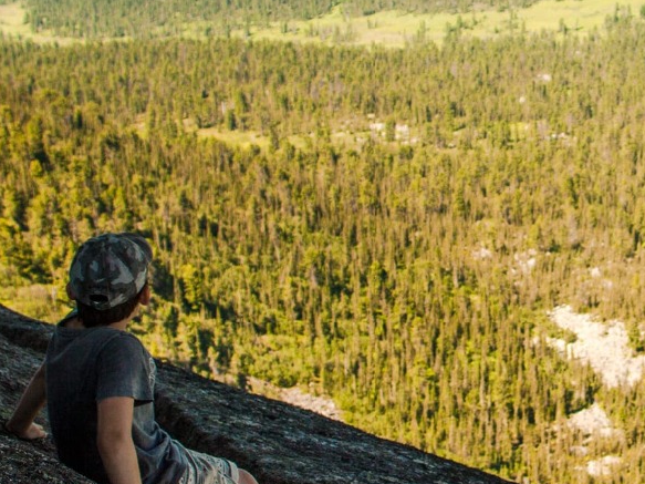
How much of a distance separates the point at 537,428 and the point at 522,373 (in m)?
5.18

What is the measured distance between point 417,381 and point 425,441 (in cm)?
534

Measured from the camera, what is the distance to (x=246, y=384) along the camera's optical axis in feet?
167

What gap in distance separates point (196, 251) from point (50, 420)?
60824mm

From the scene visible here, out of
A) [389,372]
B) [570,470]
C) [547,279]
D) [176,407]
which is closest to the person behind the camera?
[176,407]

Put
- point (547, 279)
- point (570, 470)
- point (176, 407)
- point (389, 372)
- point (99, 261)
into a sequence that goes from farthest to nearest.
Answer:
point (547, 279), point (389, 372), point (570, 470), point (176, 407), point (99, 261)

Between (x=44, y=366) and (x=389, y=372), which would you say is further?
(x=389, y=372)

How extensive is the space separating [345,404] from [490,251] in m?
24.7

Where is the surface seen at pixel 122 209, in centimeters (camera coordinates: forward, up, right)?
(7269, 256, -1413)

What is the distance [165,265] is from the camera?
63403mm

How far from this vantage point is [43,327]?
39.6 ft

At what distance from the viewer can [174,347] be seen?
5509 cm

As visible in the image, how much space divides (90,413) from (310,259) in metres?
59.7

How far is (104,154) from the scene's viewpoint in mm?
83491

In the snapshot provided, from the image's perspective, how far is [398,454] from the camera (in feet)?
33.7

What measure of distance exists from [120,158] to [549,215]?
37100mm

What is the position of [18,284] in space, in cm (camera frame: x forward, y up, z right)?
(5856, -226, -1691)

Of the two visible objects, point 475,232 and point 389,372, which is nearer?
point 389,372

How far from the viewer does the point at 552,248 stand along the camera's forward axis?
69.7m

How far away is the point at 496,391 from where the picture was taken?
49071 mm

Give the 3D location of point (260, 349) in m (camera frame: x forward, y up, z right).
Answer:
(55.72, -6.18, -3.19)

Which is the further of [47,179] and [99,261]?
[47,179]

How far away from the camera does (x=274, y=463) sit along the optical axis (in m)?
9.10
